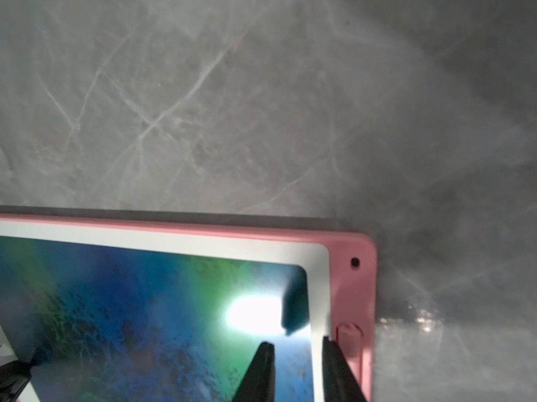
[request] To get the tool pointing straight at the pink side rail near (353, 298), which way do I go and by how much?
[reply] right 25 millimetres and up 22 millimetres
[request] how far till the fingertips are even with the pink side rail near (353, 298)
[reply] approx. 7 millimetres
